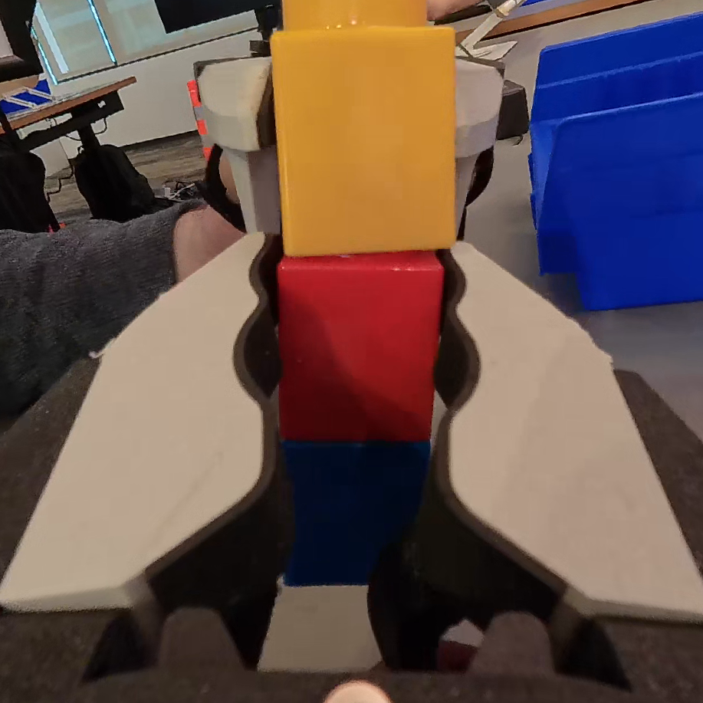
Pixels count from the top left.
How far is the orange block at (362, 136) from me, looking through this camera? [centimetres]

Roughly 11 centimetres from the viewpoint.

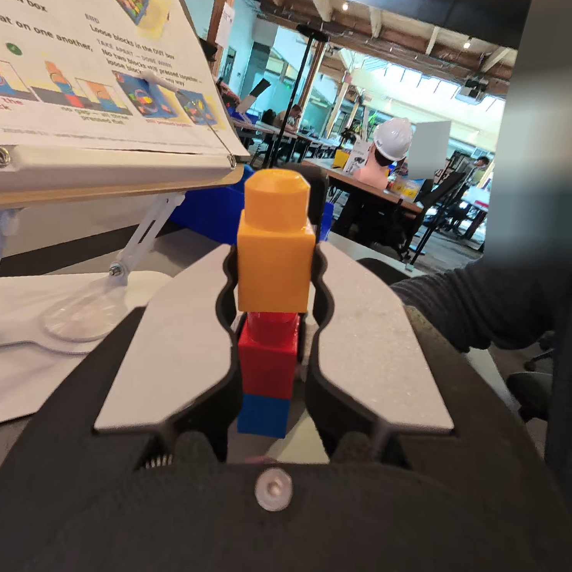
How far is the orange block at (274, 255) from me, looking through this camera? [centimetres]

Roughly 13 centimetres from the viewpoint.

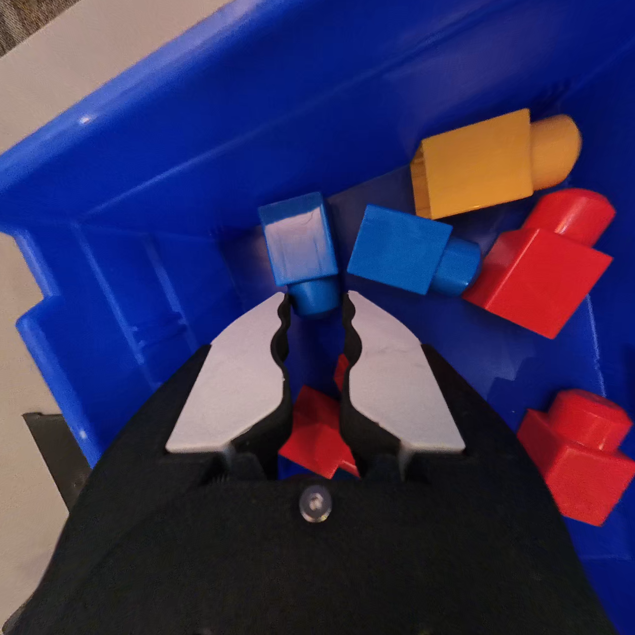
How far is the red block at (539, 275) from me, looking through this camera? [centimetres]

Roughly 11 centimetres from the viewpoint.

